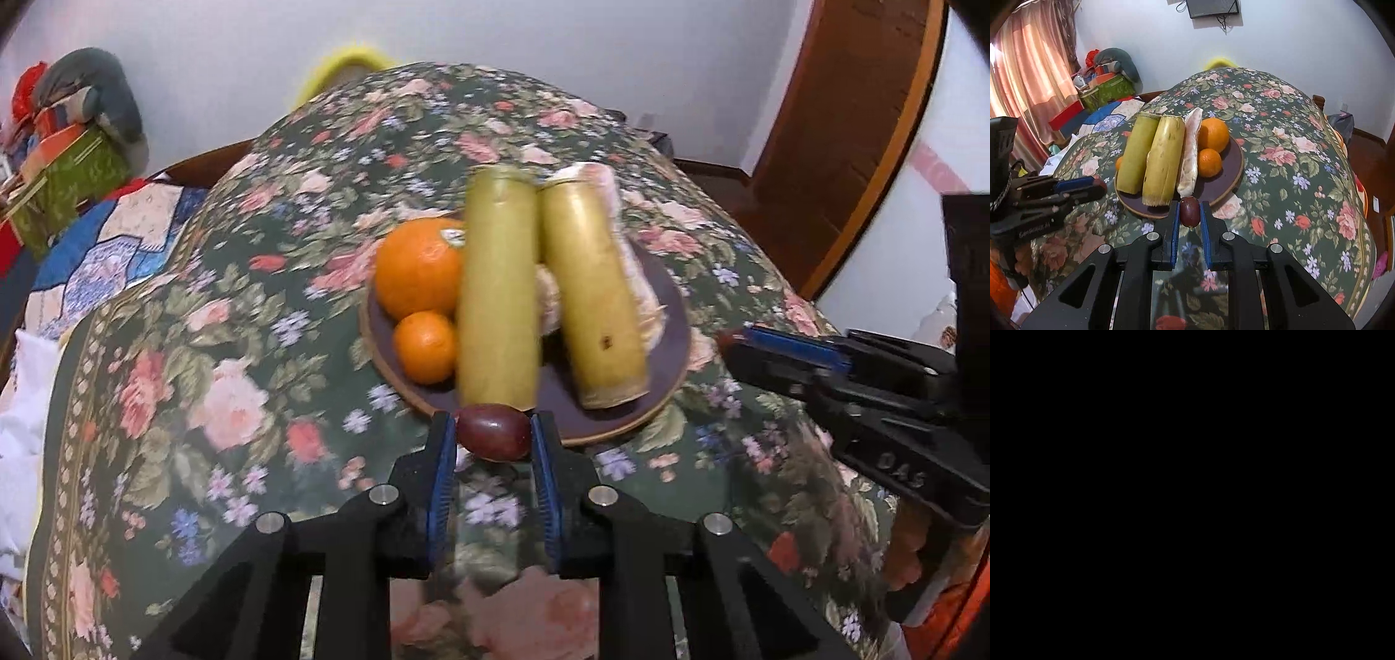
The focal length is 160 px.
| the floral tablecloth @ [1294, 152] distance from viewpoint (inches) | 8.7 |
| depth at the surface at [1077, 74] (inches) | 51.1 |
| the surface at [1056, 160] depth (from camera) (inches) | 23.0 |
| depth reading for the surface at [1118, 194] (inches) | 7.8 |
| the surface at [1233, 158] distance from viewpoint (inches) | 8.3 |
